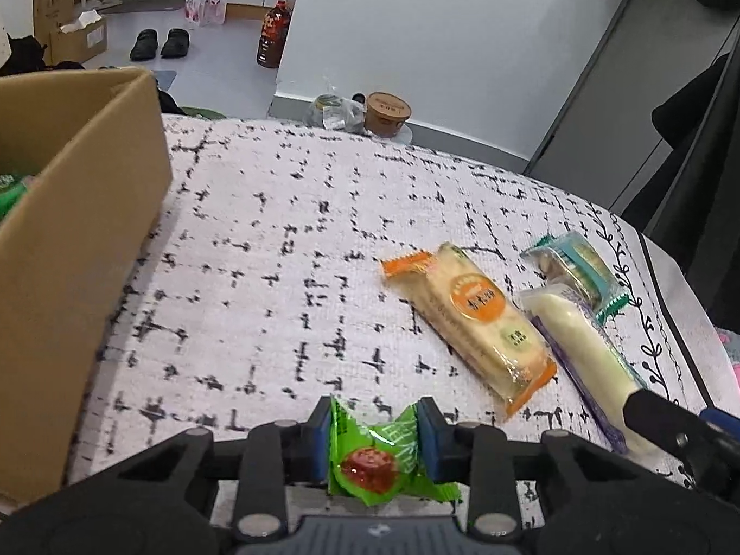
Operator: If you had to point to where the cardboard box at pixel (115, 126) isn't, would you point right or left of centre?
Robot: right
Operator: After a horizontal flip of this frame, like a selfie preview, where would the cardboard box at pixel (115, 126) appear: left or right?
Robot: right
